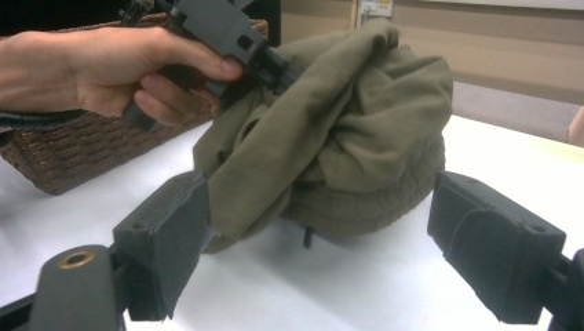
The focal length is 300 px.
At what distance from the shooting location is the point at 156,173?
36.8 cm

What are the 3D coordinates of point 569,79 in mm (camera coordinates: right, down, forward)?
(1157, -357, 1240)

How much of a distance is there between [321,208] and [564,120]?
2.196 metres

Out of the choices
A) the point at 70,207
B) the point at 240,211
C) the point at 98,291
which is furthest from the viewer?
the point at 70,207

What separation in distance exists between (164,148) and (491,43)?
141.0 centimetres

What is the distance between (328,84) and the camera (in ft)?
0.567

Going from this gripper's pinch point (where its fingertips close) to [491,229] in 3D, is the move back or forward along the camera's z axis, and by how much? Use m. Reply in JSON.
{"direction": "back", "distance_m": 0.042}

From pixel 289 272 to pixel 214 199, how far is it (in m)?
0.113

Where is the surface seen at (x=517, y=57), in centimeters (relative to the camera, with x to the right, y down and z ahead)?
(95.9, -45.8, 126.3)

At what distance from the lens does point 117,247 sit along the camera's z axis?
2.55 inches

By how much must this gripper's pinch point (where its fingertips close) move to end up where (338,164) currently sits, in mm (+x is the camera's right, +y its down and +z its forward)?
(20, -7, 75)

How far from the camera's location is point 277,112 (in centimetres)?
17.1

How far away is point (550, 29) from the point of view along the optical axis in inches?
45.99

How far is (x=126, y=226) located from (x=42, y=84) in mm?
202

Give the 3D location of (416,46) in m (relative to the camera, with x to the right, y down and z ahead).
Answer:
(0.565, -0.537, 1.346)

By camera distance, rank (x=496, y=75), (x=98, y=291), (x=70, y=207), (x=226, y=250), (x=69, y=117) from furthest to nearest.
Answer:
1. (x=496, y=75)
2. (x=70, y=207)
3. (x=226, y=250)
4. (x=69, y=117)
5. (x=98, y=291)

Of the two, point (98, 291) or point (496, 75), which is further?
point (496, 75)

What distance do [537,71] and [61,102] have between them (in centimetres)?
164.9

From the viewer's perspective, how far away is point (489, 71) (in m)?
1.331

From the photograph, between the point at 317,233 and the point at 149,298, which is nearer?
the point at 149,298

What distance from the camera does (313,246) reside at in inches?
10.77

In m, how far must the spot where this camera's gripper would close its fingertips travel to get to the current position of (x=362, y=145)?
0.081

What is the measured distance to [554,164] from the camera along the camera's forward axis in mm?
366

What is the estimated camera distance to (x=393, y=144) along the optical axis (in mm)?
176

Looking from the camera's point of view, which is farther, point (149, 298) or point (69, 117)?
point (69, 117)

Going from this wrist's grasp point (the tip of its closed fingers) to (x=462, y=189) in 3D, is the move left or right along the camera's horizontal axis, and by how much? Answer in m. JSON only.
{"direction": "right", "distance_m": 0.037}

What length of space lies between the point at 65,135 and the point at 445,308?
399 mm
